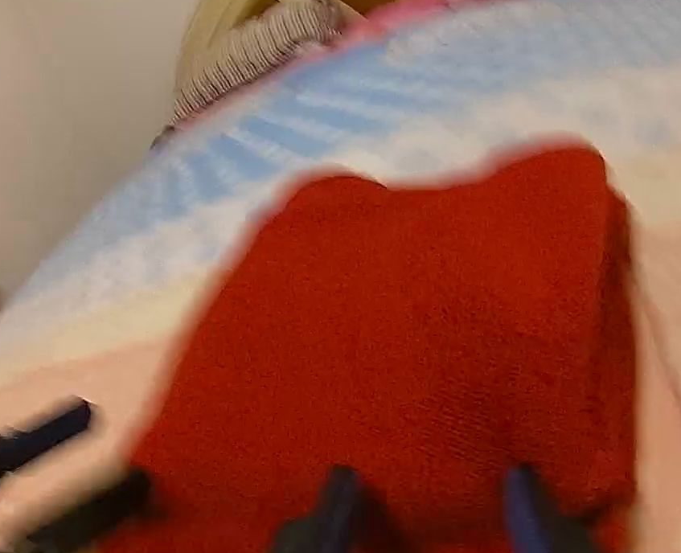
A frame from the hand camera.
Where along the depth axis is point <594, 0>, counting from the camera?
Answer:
26.0 inches
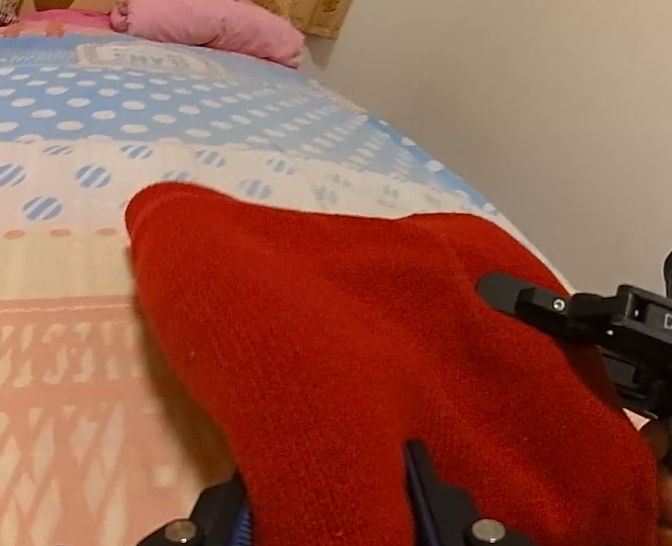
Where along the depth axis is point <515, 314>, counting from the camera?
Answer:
6.8 inches
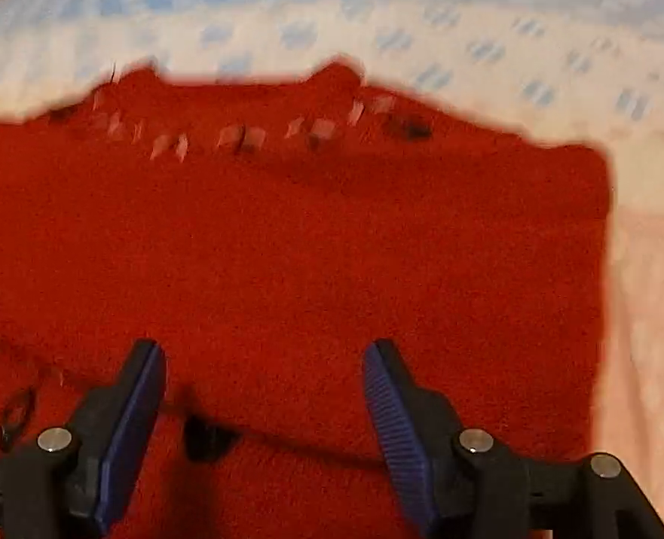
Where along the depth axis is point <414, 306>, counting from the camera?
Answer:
6.4 inches
